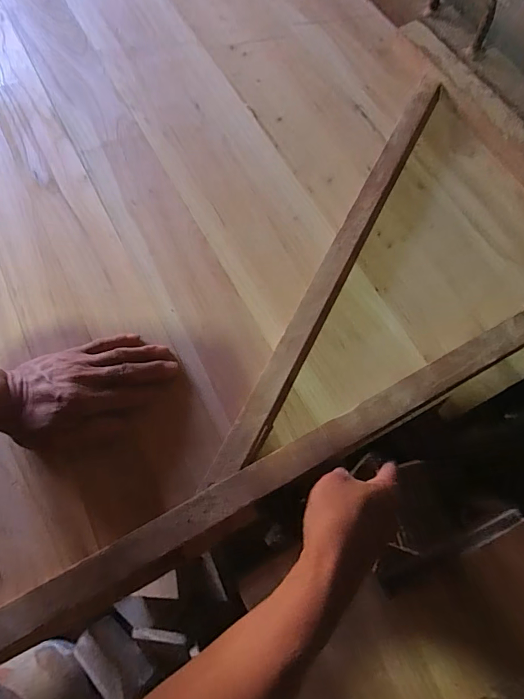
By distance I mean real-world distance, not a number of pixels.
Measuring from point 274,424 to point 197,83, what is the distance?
1.732 ft

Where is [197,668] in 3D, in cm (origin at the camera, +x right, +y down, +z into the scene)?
(-4.1, 20.4, 25.6)

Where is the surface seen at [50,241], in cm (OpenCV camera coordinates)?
(-26.4, -13.5, 50.2)

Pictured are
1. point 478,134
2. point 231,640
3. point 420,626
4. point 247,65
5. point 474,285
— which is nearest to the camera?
point 231,640

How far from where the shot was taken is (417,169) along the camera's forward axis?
0.54m

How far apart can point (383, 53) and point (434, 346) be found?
47.9 cm

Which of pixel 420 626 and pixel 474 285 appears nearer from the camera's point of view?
pixel 420 626

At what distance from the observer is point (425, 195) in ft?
1.72

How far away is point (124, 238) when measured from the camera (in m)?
0.51

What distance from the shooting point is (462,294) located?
47.3cm

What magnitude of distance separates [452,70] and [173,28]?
44.5cm

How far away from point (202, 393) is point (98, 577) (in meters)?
0.20

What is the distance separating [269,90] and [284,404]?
18.68 inches

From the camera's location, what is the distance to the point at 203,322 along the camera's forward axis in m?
0.46

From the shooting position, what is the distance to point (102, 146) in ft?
1.87

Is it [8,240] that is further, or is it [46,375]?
[8,240]

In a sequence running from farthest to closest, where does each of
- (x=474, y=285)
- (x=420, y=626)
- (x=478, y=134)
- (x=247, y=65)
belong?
(x=247, y=65), (x=478, y=134), (x=474, y=285), (x=420, y=626)

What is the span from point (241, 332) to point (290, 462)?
153 millimetres

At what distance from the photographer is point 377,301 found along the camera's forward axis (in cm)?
48.1

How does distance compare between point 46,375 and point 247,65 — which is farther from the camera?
point 247,65

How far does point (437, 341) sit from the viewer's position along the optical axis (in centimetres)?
45.8

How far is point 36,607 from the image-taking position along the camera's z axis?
357mm

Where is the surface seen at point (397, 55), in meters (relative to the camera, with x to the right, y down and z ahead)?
(0.201, -0.436, 0.596)
